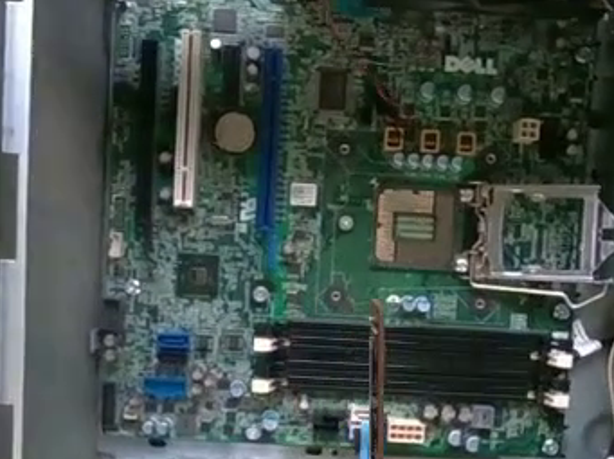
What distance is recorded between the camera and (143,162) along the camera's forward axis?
0.365 meters

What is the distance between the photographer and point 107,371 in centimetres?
36.5

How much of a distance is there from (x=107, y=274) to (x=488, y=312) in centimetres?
19.8

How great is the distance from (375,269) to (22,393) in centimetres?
19.5

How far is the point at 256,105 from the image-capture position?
366 mm

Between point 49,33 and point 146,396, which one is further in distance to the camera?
point 146,396

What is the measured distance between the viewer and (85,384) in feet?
1.139

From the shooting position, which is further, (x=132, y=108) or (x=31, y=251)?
(x=132, y=108)

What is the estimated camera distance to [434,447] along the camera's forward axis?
1.189 ft

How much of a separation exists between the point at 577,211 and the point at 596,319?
60 mm

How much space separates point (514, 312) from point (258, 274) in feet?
0.439

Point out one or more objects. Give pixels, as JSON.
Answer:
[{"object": "ram", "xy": [377, 389]}]

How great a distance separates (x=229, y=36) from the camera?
0.369 metres

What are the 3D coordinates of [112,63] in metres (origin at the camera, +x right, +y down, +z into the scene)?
(-0.097, -0.082, 0.370)

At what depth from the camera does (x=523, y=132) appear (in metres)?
0.357

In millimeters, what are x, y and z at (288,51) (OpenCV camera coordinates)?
(-9, -88, 368)

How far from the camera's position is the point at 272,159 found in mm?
358
